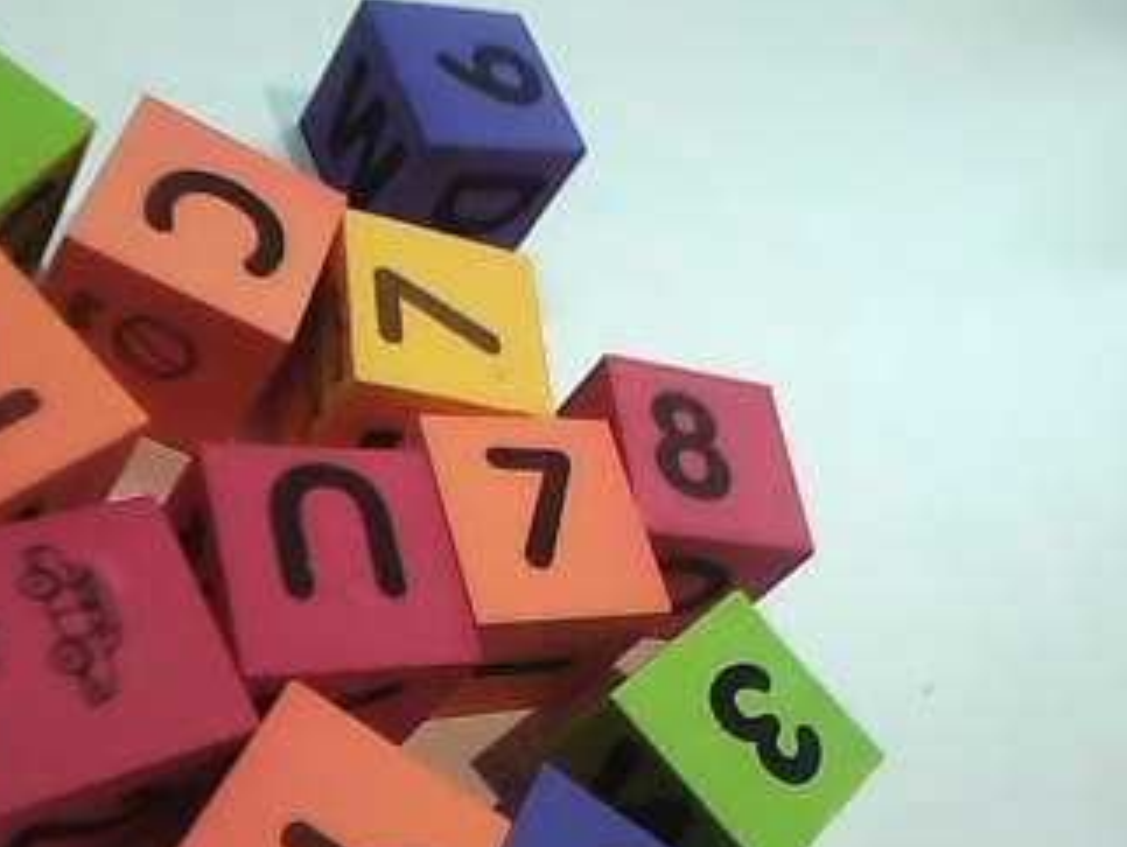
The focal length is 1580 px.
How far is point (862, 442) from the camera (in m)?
0.493
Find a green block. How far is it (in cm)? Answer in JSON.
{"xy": [747, 754], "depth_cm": 33.5}
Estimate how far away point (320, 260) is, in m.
0.354
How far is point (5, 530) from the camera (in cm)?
28.0
